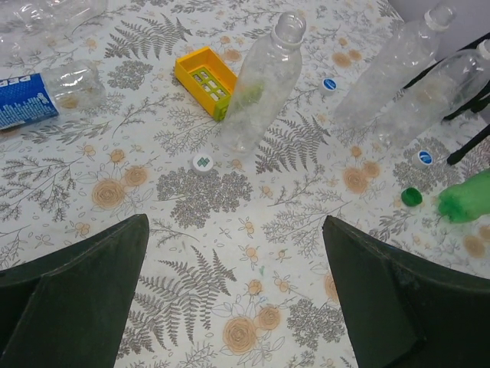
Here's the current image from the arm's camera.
Operator: how far is the blue label near (x=26, y=103) away from the gripper tips
Use centimeters.
Robot: 34.4
Operator: How big is the sideways gap from the hand to the small green cap near (x=410, y=195), and which way? Use centimeters. Count left as positive.
Robot: -28.0
Operator: Find: distance between gripper tips and the bottle near (x=271, y=68). Use centimeters.
Robot: 21.1
Operator: Estimate how far the white cap near (x=201, y=164) sits to the left or right of the gripper tips. Use centimeters. Count left as positive.
Robot: 5.1
Operator: How far in front of the end effector tip, along its axis, is the white cap near (x=201, y=164)? Use centimeters.
Robot: 20.7
Operator: Is the small green cap near (x=410, y=195) still farther away than 40 centimetres along the line the tool tip is pointing?
Robot: no
